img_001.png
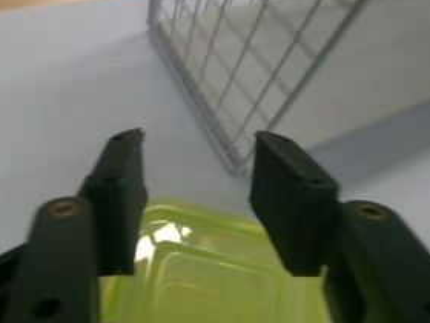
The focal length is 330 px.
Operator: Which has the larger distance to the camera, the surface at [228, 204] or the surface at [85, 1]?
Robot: the surface at [85, 1]
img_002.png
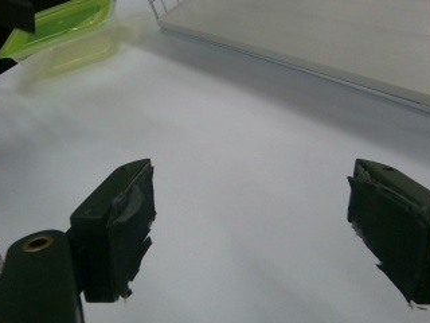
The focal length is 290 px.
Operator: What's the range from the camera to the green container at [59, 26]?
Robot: 41.3 cm
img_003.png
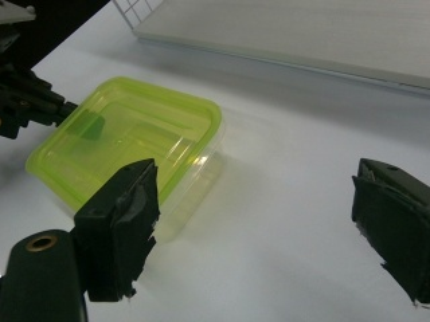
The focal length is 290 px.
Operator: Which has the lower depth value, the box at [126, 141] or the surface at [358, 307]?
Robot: the surface at [358, 307]
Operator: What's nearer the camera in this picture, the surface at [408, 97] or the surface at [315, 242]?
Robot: the surface at [315, 242]
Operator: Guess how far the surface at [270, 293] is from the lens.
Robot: 16.9 cm
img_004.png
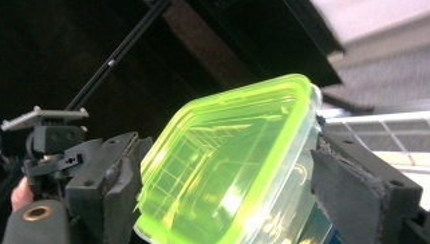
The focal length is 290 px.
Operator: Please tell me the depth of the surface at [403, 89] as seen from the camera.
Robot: 136.7 cm
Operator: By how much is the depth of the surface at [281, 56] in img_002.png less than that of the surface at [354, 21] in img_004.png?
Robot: 140.7 cm
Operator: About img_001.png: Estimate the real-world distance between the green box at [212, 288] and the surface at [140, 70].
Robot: 17.9 cm
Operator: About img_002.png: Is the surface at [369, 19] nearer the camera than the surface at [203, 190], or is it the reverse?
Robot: the surface at [203, 190]
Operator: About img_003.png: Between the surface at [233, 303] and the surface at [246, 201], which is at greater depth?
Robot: the surface at [246, 201]
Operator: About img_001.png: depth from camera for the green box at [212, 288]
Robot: 20.6 cm
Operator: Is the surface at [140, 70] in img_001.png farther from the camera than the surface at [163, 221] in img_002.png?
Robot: yes
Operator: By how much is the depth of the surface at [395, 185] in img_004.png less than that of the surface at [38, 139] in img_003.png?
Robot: 28.9 cm
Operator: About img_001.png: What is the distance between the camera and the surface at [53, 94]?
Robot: 24.1 cm
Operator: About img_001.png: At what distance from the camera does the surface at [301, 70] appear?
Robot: 30.0 cm
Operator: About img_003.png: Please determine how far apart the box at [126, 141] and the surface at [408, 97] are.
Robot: 23.1 cm
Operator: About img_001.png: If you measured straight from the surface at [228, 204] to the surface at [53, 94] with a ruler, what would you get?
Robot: 15.4 cm
